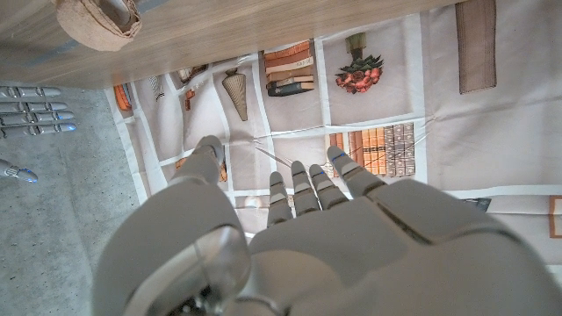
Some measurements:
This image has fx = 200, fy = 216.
between pixel [460, 12] and pixel [166, 118] which is further from camera
Answer: pixel [166, 118]
Estimate how far from the lens pixel [253, 115] is. Use metres. Just the number.
Answer: 0.560
Who's farther from the camera here, pixel [97, 11] or pixel [374, 33]?
Answer: pixel [374, 33]
Compare pixel [503, 35] with pixel [241, 91]: which one is closer to the camera?
Answer: pixel [503, 35]
